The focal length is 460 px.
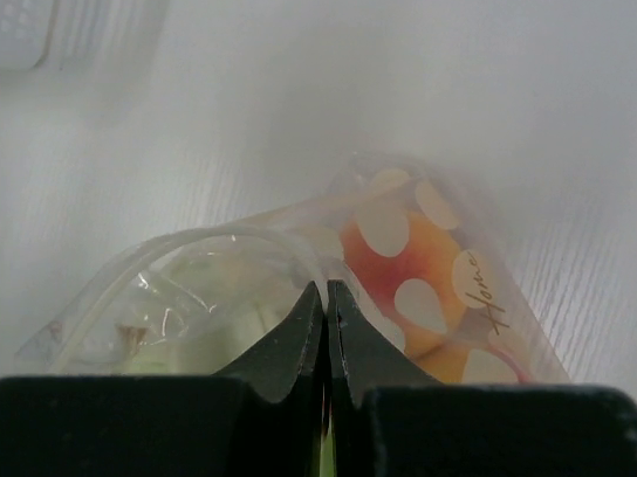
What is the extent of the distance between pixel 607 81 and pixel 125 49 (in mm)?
317

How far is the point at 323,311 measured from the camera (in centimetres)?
11.8

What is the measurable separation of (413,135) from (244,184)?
0.379 feet

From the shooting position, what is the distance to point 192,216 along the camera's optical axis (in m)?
0.32

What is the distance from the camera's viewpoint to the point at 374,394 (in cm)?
3.5

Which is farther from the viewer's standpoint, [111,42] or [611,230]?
[111,42]

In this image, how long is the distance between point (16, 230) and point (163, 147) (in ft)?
0.45

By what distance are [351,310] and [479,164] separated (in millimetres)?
185

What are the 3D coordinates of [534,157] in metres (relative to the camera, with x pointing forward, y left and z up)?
(0.261, -0.126, 0.047)

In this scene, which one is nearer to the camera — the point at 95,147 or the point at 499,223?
the point at 499,223

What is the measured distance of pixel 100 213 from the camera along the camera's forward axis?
337 mm

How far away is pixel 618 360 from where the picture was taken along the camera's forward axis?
25.1 cm

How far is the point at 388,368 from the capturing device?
8.3 centimetres

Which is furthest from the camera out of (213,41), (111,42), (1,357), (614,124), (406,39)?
(1,357)

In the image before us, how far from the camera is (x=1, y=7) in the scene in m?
0.35

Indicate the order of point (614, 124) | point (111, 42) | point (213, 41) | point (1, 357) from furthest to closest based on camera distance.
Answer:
point (1, 357), point (111, 42), point (213, 41), point (614, 124)

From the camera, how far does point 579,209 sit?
0.26 m

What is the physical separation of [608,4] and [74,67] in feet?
1.18

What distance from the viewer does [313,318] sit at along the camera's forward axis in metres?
0.11

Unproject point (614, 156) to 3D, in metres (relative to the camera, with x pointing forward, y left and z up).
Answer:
(0.249, -0.167, 0.047)

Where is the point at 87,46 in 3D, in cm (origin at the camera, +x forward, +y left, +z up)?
(33.8, 17.0, 14.2)

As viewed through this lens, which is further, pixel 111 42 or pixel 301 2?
pixel 111 42

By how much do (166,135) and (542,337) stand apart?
27.6 centimetres
